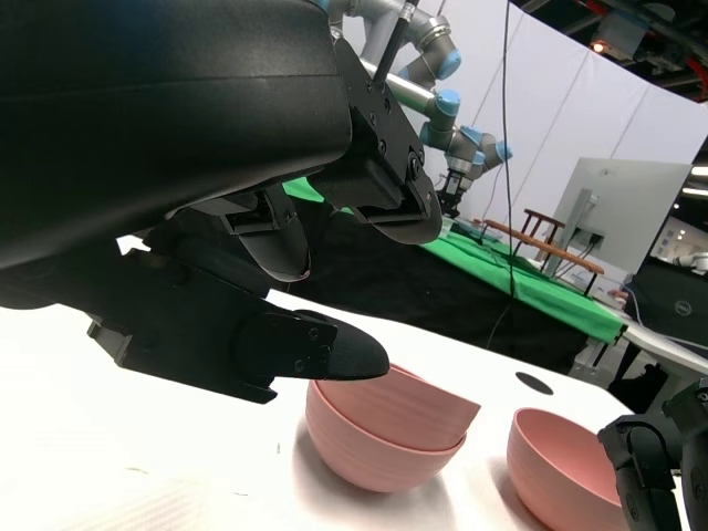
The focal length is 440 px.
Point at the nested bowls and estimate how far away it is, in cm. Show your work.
Position in the image: (387, 431)
Endpoints: (307, 392), (448, 460)
Span in pixels = √((448 - 307)² + (460 - 392)²) = 157 px
Actual span ≈ 9.9 cm
Distance = focal length · actual span / span in pixels = 440 · 9.9 / 157 = 27.7 cm
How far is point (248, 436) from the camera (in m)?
0.301
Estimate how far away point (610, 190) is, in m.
1.559
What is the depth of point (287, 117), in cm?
7.6
